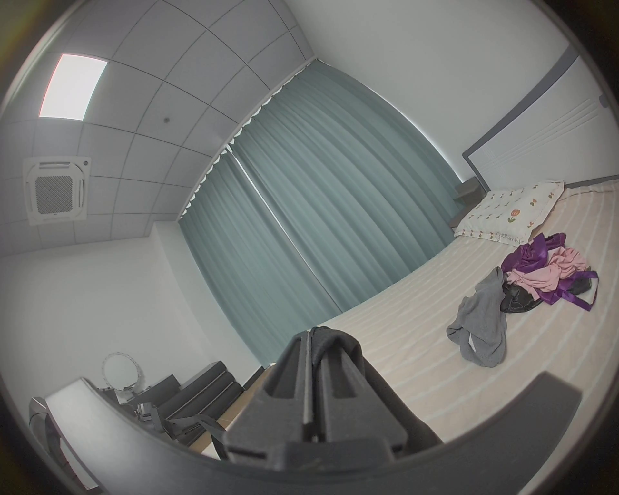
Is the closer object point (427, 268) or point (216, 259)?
point (427, 268)

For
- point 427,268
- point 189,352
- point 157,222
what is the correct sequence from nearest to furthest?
point 427,268, point 189,352, point 157,222

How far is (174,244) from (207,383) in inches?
83.47

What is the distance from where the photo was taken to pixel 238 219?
200.9cm

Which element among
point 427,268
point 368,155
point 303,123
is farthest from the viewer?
point 303,123

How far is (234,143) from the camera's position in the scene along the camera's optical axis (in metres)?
1.926

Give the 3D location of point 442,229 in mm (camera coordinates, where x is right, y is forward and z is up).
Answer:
(1216, 1261, 163)

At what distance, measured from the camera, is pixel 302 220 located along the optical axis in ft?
5.613

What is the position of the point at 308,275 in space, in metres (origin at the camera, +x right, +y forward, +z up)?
(-0.002, 1.755, -0.287)

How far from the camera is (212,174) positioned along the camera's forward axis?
2.115m

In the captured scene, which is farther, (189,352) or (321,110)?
(189,352)

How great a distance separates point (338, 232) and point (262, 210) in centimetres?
90.4

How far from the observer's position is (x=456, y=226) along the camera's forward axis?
1142 mm

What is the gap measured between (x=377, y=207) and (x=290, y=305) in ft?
4.610

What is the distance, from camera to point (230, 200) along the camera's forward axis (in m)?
2.030

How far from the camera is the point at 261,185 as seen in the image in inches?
72.28

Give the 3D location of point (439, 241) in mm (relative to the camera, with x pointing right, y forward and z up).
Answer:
(1193, 1280, 58)

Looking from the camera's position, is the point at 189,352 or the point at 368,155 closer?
the point at 368,155

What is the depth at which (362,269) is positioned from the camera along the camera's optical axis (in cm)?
155.7

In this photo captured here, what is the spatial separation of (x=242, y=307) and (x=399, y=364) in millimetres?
2136

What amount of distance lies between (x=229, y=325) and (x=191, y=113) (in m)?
2.839

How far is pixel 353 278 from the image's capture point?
62.89 inches

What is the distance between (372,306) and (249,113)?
8.453 ft
